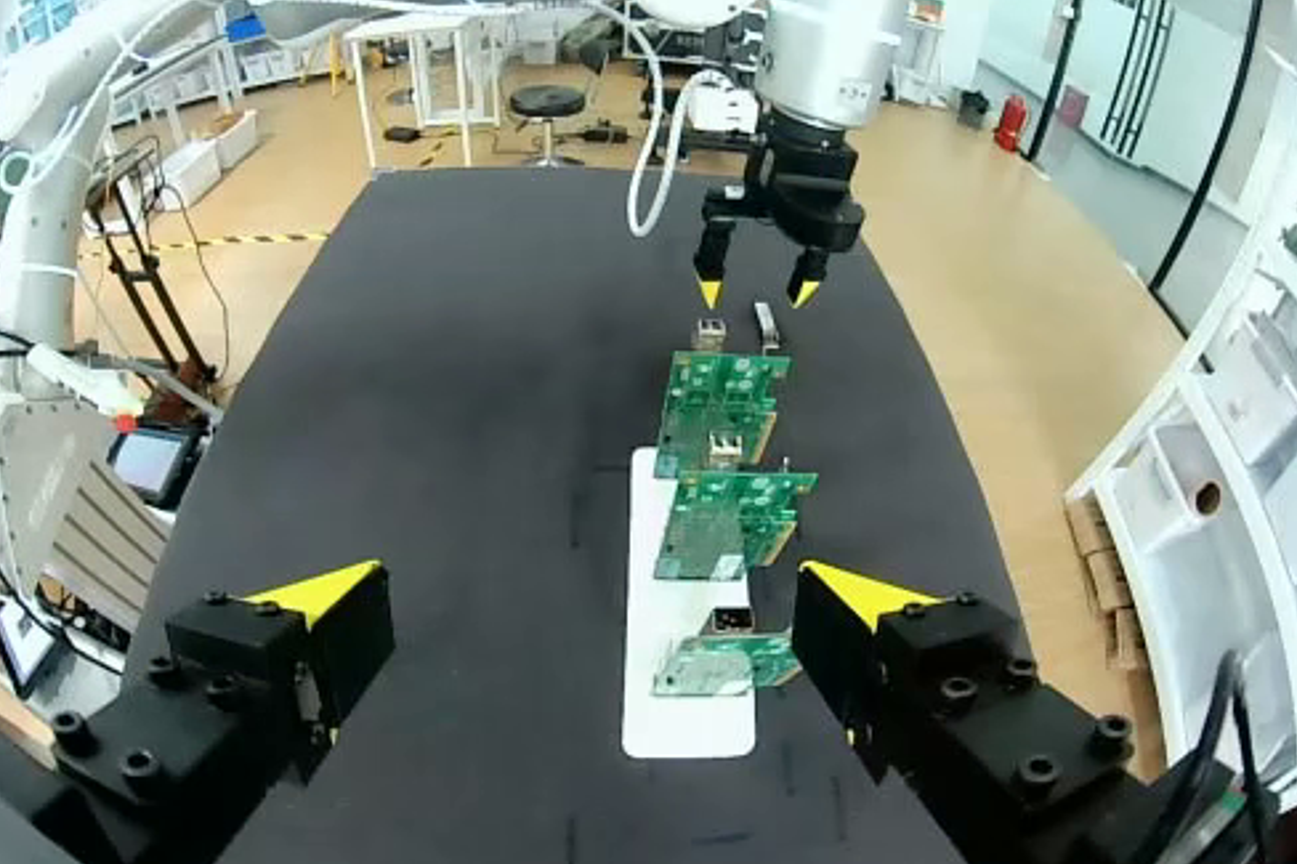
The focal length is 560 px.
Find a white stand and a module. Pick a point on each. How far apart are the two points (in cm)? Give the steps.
White stand: at (663, 727), depth ≈ 28.5 cm
Module: at (721, 394), depth ≈ 31.7 cm
Difference across the image ≈ 20.0 cm
Depth difference = 31.7 - 28.5 = 3.2 cm
Distance = √(difference across the image² + depth difference²) = √(20.0² + 3.2²) = 20.3 cm
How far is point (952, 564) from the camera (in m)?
0.359
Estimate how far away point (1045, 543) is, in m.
1.141
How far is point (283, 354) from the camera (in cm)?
48.6
